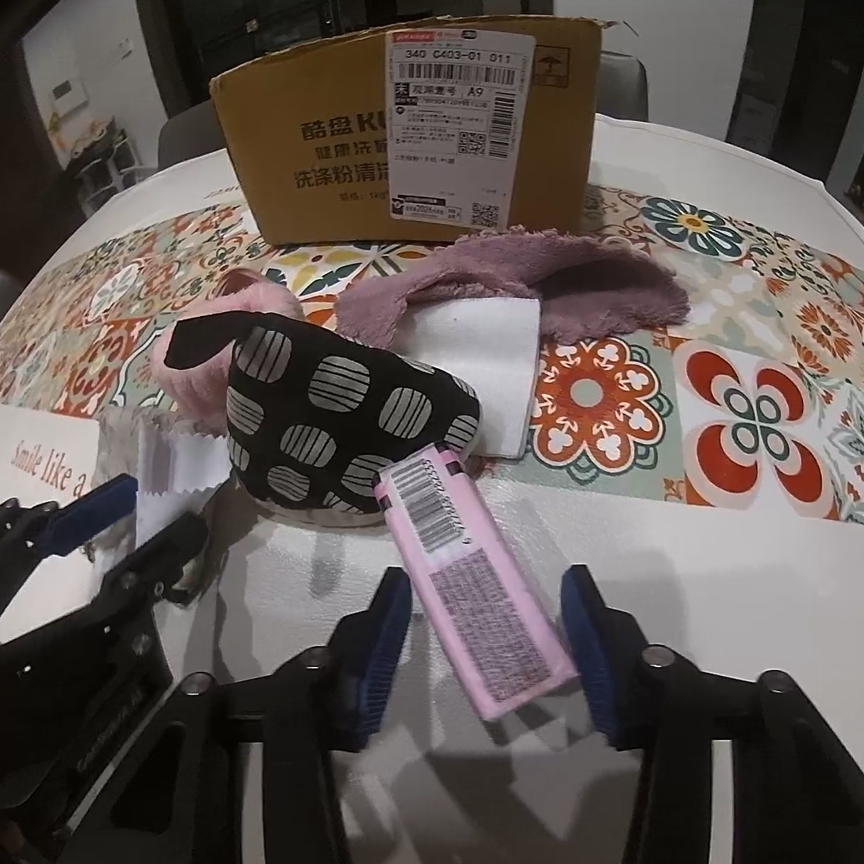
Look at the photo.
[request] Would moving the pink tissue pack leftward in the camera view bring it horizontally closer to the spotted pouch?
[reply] Yes
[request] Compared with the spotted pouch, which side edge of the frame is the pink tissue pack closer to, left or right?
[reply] Right
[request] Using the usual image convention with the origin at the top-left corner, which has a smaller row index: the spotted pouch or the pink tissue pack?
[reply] The spotted pouch
